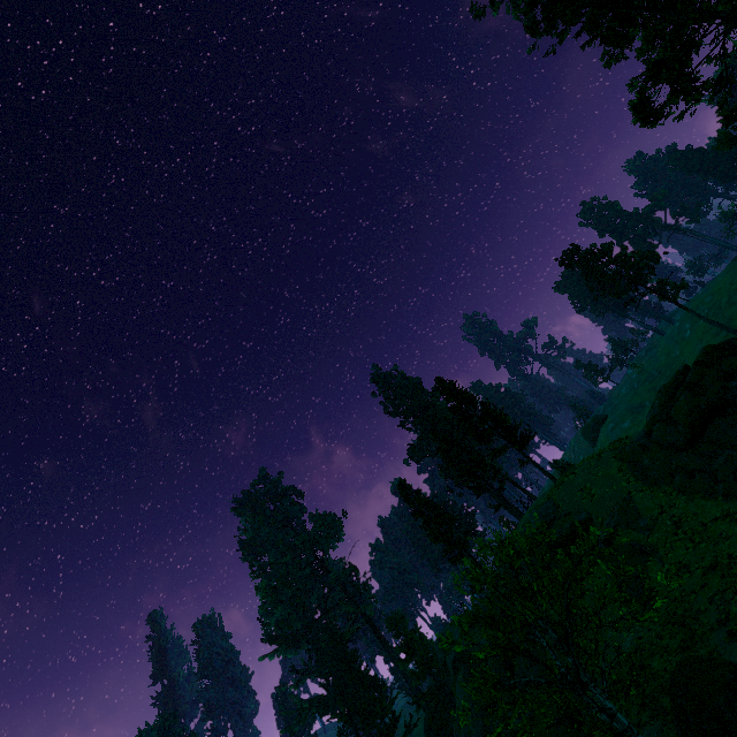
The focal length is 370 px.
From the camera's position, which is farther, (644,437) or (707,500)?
(644,437)

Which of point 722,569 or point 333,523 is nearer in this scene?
point 722,569

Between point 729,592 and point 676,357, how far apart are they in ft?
186

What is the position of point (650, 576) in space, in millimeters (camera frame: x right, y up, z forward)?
(16905, -12480, 22125)

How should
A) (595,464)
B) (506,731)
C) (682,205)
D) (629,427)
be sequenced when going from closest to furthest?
(506,731)
(595,464)
(629,427)
(682,205)

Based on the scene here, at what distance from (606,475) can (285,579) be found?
190 ft

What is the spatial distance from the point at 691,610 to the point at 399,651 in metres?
51.0

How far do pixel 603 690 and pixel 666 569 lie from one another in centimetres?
1294

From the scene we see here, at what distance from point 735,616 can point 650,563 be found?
6073mm

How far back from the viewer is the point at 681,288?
49625 mm

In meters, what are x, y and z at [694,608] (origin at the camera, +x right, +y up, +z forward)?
(16.60, -12.21, 18.73)

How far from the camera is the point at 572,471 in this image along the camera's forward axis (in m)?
31.5

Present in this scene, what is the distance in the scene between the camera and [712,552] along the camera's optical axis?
19750mm

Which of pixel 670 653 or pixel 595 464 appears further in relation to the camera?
pixel 595 464

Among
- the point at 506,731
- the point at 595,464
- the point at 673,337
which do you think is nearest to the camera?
the point at 506,731

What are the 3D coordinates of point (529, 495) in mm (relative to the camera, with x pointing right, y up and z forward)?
(24998, -19802, 57344)

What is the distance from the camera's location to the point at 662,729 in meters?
15.5

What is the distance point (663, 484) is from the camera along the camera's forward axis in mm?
24344

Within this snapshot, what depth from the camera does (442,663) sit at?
39.9m

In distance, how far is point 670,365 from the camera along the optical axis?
61.8 m

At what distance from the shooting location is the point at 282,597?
7106 cm

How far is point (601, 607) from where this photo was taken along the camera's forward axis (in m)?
14.7

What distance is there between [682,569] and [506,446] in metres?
19.2
